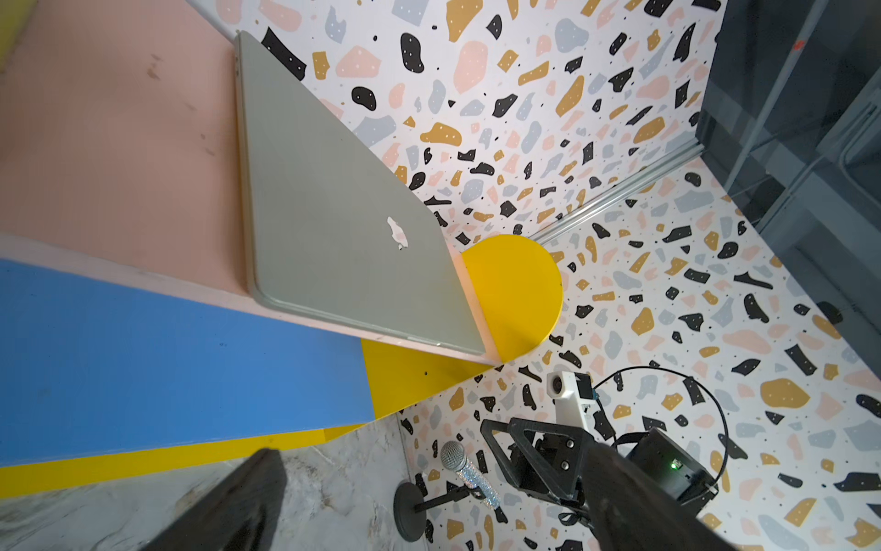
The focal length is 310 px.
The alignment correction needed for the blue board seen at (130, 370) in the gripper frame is 29.9 cm to the left and 11.8 cm down.
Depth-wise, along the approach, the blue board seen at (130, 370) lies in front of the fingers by 17.3 cm.
